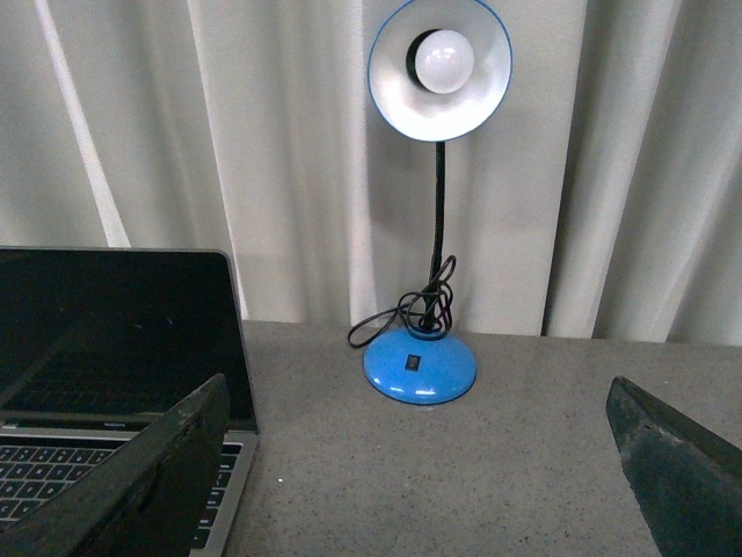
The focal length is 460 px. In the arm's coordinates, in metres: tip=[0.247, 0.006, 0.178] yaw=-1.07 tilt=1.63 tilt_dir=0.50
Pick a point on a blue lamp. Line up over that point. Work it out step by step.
Blue lamp: pixel (420, 368)
Spot straight below the gripper: below the image
Offset right in the image ≈ 0.042 m
Offset up in the image ≈ 0.356 m
Image right, in the arm's axes = (cos(yaw), sin(yaw)) = (cos(-1.07), sin(-1.07)) = (0.480, -0.877)
Image up, in the arm's axes = (-sin(yaw), cos(yaw)) = (0.877, 0.480)
Move = offset right × image right + offset up × image up = 0.042 × (0.480, -0.877) + 0.356 × (0.877, 0.480) = (0.332, 0.134) m
Goal = tip + move = (0.247, 0.006) + (0.332, 0.134) = (0.579, 0.140) m
Distance to move = √(0.332² + 0.134²) = 0.358 m
Lined up to begin with (within 0.02 m)? 0.358 ≥ 0.02, so no
